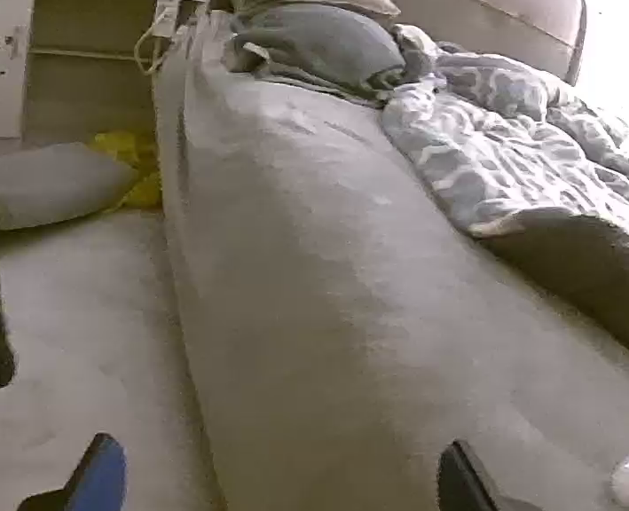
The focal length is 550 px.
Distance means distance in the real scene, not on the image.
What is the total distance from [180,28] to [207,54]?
0.255m

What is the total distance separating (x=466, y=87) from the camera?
1.463m

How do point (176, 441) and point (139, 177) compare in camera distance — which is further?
point (139, 177)

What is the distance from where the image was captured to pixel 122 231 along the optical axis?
4.064 feet

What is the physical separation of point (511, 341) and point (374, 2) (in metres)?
1.144

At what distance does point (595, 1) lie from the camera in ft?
6.732

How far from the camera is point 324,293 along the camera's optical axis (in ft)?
1.722

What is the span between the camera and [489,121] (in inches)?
46.12

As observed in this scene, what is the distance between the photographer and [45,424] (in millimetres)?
722

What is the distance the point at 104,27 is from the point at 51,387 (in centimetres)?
110.9

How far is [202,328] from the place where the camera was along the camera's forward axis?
2.550ft

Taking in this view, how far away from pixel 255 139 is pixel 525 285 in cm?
45.5

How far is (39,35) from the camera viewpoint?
135.6cm

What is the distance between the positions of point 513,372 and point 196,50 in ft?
3.668

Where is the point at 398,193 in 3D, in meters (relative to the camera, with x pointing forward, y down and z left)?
(0.684, -0.079, -0.107)

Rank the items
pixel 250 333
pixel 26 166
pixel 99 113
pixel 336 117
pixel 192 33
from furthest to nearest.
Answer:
pixel 99 113 → pixel 192 33 → pixel 26 166 → pixel 336 117 → pixel 250 333

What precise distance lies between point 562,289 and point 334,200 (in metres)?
0.279

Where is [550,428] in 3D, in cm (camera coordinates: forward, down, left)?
(37.2, 12.7, -18.2)

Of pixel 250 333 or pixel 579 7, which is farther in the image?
pixel 579 7

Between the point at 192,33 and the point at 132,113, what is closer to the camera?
the point at 192,33

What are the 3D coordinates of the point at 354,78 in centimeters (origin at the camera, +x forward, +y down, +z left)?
(113.5, -38.3, -8.9)

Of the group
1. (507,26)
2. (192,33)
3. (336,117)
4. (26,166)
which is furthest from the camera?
(507,26)

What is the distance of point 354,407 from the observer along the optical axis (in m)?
0.426
